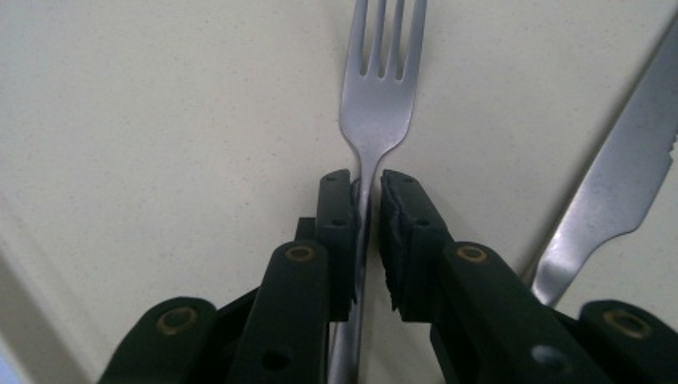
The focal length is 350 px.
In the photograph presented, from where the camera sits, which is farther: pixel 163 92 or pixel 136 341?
pixel 163 92

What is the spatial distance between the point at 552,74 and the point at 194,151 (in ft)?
0.398

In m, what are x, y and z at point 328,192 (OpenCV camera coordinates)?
(-0.002, 0.000, 0.087)

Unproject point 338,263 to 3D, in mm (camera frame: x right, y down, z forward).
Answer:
(0, 16, 76)

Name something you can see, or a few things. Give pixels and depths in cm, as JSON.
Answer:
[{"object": "silver metal fork", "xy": [379, 96], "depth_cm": 9.8}, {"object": "silver metal knife", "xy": [624, 184], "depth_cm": 10.5}]

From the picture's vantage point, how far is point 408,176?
103 millimetres

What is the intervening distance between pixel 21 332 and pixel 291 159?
9.8 cm

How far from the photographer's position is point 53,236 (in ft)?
0.380

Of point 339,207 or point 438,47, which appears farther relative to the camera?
point 438,47

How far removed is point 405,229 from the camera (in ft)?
0.254

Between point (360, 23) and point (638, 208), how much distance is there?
10.1 cm

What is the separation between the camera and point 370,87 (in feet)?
0.322

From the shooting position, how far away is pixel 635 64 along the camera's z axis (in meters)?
0.112

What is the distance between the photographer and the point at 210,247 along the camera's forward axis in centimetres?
11.3

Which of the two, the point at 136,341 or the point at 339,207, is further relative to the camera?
the point at 339,207

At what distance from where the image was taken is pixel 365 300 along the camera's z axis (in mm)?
103

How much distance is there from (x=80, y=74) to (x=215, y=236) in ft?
0.249

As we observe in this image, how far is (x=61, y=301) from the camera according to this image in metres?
0.113
